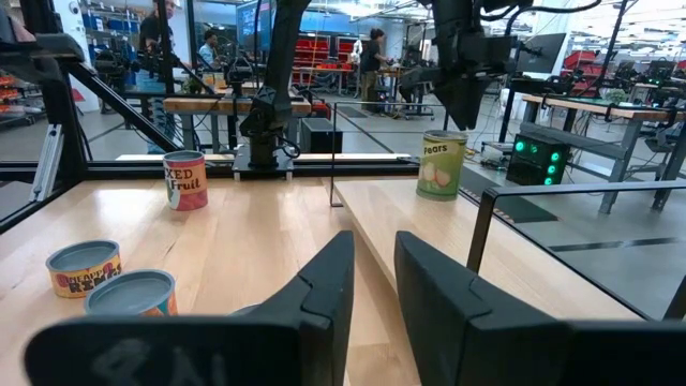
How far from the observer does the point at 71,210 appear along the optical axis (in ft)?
1.803

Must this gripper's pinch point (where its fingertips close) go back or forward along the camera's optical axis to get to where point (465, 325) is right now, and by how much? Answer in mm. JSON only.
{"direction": "back", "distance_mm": 48}

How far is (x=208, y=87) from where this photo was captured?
196.3cm

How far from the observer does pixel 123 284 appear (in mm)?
298

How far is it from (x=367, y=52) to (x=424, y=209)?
3998mm

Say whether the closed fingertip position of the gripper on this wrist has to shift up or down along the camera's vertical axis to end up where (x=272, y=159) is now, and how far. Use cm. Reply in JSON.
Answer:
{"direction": "up", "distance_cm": 9.1}

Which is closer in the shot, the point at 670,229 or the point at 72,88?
the point at 72,88

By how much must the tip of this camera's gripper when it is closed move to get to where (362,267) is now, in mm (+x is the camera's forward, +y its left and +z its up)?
(326, -15, -75)

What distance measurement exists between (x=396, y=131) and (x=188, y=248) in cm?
343.0

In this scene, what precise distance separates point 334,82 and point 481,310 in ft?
14.507

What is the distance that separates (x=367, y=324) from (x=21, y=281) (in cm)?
38.1

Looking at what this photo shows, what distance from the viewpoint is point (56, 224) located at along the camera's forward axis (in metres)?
0.502

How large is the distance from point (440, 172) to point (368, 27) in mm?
4192

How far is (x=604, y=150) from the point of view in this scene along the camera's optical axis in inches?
112.34

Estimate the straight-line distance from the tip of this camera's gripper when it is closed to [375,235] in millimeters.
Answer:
316

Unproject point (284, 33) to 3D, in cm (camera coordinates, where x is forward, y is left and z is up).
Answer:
(63.9, 10.7, 29.5)

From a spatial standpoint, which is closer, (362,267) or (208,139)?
(362,267)

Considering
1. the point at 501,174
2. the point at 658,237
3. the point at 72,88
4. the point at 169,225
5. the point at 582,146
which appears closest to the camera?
the point at 169,225

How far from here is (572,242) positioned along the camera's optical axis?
236.3 centimetres

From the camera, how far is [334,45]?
4.141 m

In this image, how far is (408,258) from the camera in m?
0.090

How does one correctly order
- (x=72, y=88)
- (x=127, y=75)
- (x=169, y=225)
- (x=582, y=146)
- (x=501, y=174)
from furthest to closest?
(x=501, y=174)
(x=582, y=146)
(x=127, y=75)
(x=72, y=88)
(x=169, y=225)

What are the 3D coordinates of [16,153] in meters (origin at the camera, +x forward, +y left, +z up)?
(3.121, 2.966, 0.355)

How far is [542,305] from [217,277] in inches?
13.39

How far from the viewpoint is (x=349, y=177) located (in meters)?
0.780

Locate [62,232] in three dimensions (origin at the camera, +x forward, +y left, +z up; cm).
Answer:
(48.3, 39.4, -5.5)

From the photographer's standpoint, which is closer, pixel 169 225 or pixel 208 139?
pixel 169 225
